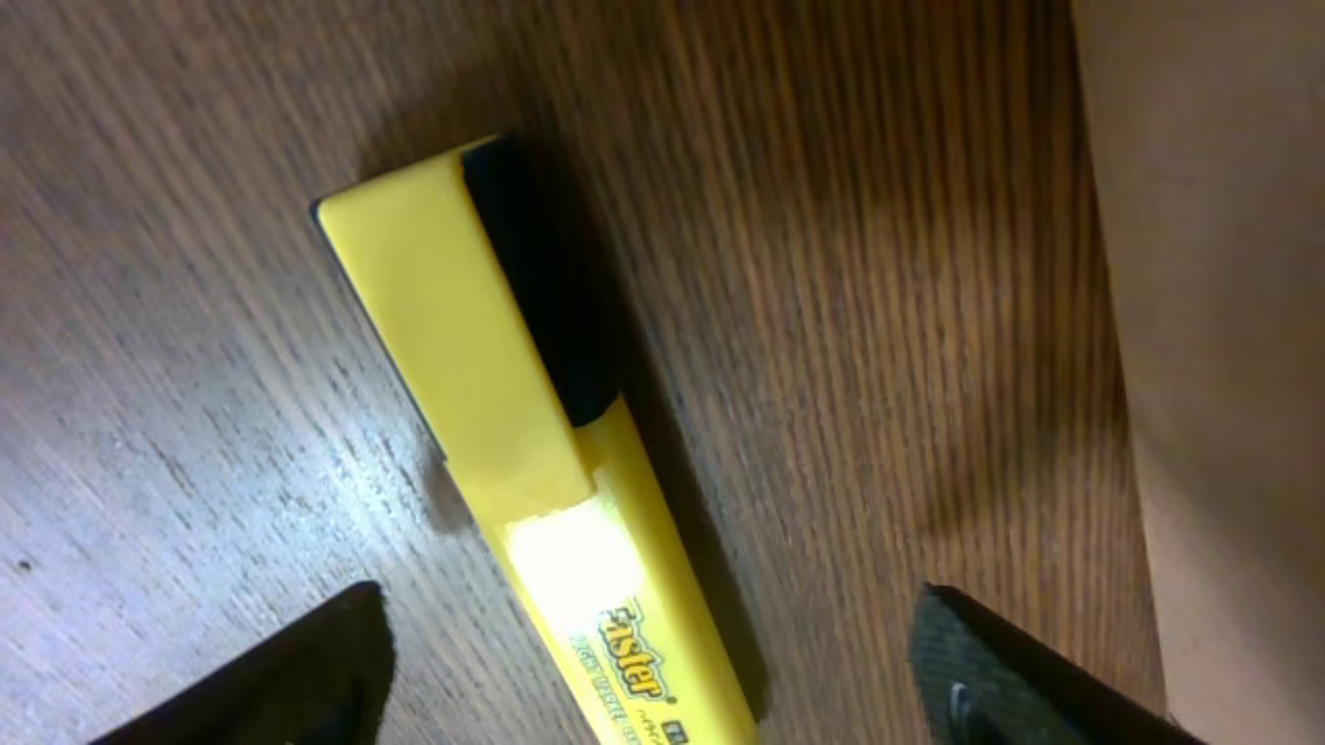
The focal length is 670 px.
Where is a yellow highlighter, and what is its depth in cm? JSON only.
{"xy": [444, 236], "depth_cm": 6.7}
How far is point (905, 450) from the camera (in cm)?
9.9
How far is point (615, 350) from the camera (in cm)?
9.2
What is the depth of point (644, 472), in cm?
8.9
